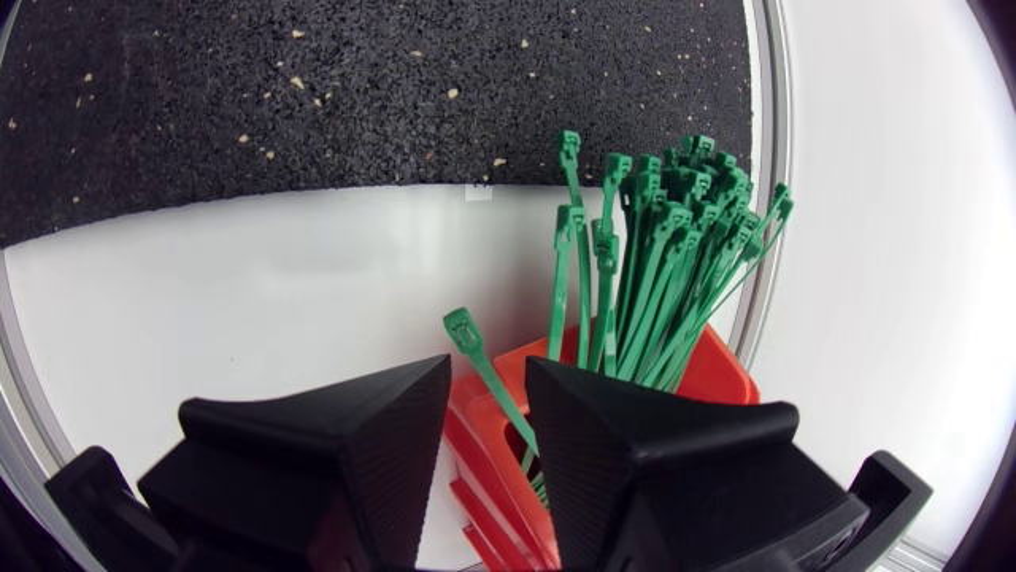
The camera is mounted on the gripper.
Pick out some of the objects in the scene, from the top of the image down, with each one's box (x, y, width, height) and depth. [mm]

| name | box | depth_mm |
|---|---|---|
| green cable tie | [559, 130, 33, 239] | 131 |
| green cable tie | [684, 135, 30, 33] | 123 |
| green cable tie | [710, 151, 27, 24] | 114 |
| green cable tie | [589, 153, 43, 217] | 112 |
| green cable tie | [637, 154, 25, 21] | 119 |
| green cable tie | [616, 156, 44, 189] | 115 |
| green cable tie | [691, 172, 22, 28] | 111 |
| green cable tie | [749, 183, 45, 59] | 109 |
| green cable tie | [618, 186, 49, 160] | 117 |
| green cable tie | [619, 202, 73, 178] | 110 |
| green cable tie | [646, 229, 54, 124] | 130 |
| green cable tie | [622, 245, 59, 135] | 137 |
| green cable tie | [603, 310, 15, 67] | 136 |

